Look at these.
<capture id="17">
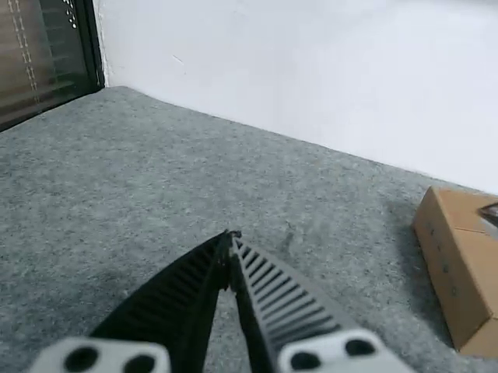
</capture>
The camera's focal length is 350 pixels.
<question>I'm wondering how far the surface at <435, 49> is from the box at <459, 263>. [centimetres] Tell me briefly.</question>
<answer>Around 24.3 cm.</answer>
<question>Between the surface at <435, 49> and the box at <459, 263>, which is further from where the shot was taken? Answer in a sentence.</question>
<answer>The surface at <435, 49> is further away.</answer>
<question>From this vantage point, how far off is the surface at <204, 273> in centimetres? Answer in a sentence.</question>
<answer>I'd say 10.9 cm.</answer>
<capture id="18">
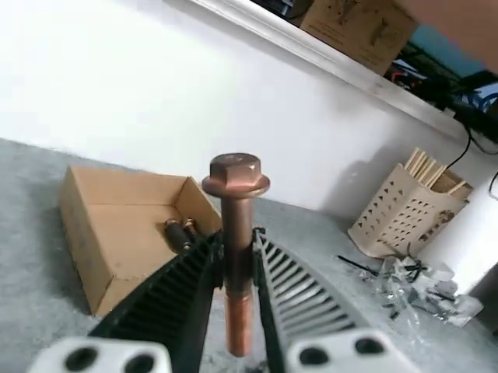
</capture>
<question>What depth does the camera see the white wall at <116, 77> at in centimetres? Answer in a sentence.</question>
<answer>The white wall at <116, 77> sits about 43.5 cm away.</answer>
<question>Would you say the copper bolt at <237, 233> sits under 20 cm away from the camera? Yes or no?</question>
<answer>yes</answer>
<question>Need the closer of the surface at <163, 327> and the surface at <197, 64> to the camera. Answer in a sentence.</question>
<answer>It looks like the surface at <163, 327> is nearer.</answer>
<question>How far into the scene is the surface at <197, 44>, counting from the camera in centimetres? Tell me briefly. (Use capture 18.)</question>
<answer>Maybe 44.5 cm.</answer>
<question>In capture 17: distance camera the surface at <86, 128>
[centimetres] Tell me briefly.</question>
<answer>48.7 cm.</answer>
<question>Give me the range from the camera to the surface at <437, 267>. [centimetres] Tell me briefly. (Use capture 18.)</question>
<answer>About 62.0 cm from the camera.</answer>
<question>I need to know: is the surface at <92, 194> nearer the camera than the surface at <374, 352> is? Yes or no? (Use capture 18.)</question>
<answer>no</answer>
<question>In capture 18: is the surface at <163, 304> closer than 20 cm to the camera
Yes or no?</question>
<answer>yes</answer>
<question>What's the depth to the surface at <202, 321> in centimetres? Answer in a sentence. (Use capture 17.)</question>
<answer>The surface at <202, 321> sits about 9.7 cm away.</answer>
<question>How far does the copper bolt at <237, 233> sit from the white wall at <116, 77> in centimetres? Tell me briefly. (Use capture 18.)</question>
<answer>Just about 39.1 cm.</answer>
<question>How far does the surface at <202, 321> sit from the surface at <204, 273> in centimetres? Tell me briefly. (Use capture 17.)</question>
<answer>approx 1.6 cm</answer>
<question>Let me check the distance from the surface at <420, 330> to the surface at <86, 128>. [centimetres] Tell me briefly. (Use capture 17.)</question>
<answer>Best guess: 46.0 cm.</answer>
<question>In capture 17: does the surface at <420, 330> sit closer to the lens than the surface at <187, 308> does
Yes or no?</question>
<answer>no</answer>
